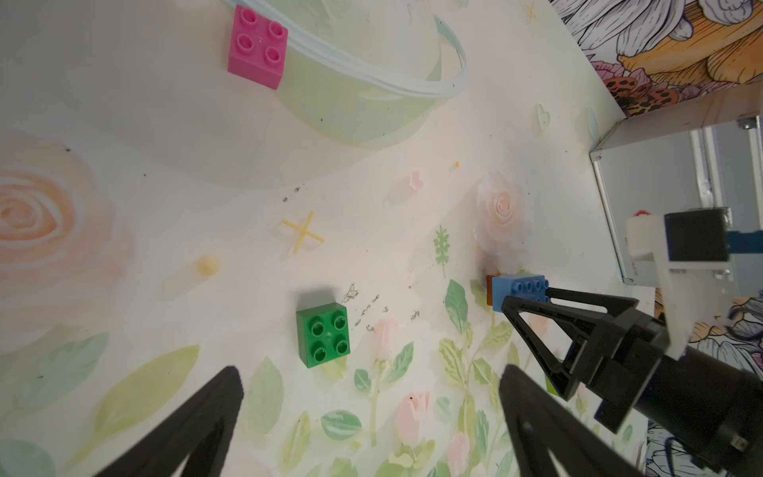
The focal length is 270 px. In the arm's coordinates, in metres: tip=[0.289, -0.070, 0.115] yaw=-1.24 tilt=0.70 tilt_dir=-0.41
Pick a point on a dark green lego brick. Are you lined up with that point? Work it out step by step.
Dark green lego brick: pixel (322, 322)
Going straight down, the gripper lands at: (300, 314)
Gap right in the image ≈ 0.011 m
Gap up in the image ≈ -0.004 m
Image right, in the arm's axes = (cos(yaw), sin(yaw)) = (cos(-1.24), sin(-1.24)) = (0.325, -0.946)
Image up, in the arm's axes = (-sin(yaw), cos(yaw)) = (0.946, 0.325)
Move = gap right × image right + gap up × image up = 0.011 × (0.325, -0.946) + (-0.004) × (0.946, 0.325) = (0.000, -0.012) m
Goal = tip + move = (0.289, -0.070) + (0.000, -0.012) = (0.289, -0.082) m
Distance to move = √(0.000² + (-0.012)²) = 0.012 m
Lined up (within 0.02 m)? 0.012 < 0.02, so yes
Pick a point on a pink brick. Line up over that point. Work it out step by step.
Pink brick: pixel (258, 38)
Going straight down, the gripper lands at: (300, 314)
Gap right in the image ≈ -0.029 m
Gap up in the image ≈ 0.164 m
Image right, in the arm's axes = (cos(yaw), sin(yaw)) = (cos(-1.24), sin(-1.24)) = (0.325, -0.946)
Image up, in the arm's axes = (-sin(yaw), cos(yaw)) = (0.946, 0.325)
Move = gap right × image right + gap up × image up = -0.029 × (0.325, -0.946) + 0.164 × (0.946, 0.325) = (0.146, 0.081) m
Goal = tip + move = (0.289, -0.070) + (0.146, 0.081) = (0.435, 0.011) m
Distance to move = √(0.146² + 0.081²) = 0.167 m
Lined up before the move (within 0.02 m)? 0.167 ≥ 0.02, so no
